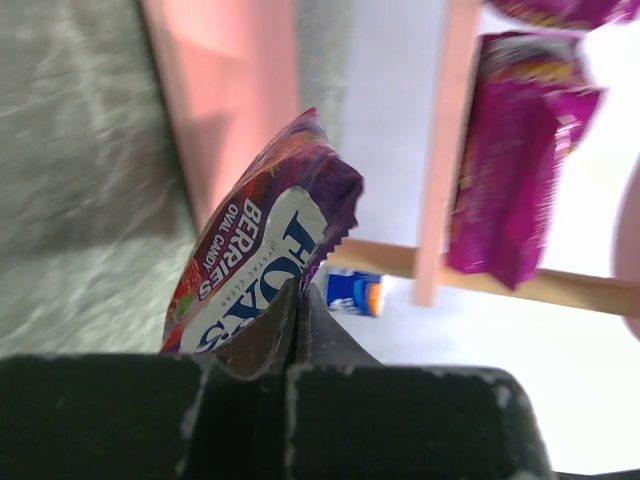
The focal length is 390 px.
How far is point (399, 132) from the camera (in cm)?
69.3
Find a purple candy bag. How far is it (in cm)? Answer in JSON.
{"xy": [534, 104], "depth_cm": 19.5}
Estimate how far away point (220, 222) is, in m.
0.18
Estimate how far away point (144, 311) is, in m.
0.28
